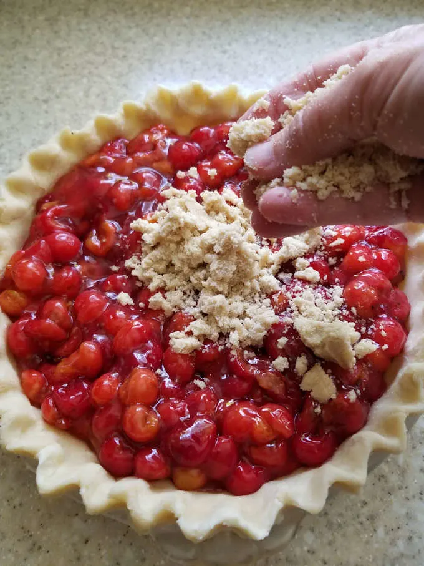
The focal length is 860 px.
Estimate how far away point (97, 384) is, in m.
0.41
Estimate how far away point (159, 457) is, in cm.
40.3
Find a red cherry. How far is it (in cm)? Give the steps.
Location: (192, 442)
Opposite edges: (173, 458), (214, 423)
Size in the image = sqrt((214 - 173)^2 + (458 - 423)^2) = 54 px
True size ≈ 2.5 cm
Depth = focal length * true size / size in the image = 860 * 2.5 / 54 = 39.8 cm
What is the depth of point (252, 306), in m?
0.42
